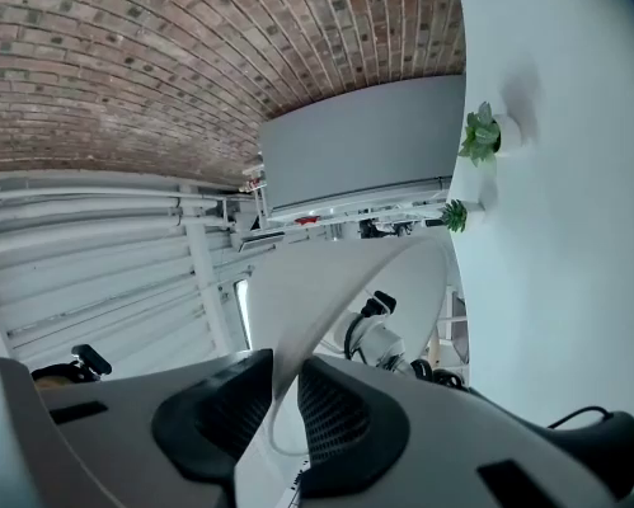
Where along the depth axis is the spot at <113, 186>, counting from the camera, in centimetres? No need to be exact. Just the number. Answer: 92
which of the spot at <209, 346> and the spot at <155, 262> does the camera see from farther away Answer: spot at <209, 346>
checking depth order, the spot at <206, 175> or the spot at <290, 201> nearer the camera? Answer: spot at <290, 201>
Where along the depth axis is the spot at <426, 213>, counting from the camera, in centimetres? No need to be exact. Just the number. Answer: 155
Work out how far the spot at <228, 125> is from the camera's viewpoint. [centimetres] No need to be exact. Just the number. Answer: 96
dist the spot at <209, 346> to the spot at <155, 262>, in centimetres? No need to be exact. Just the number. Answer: 127
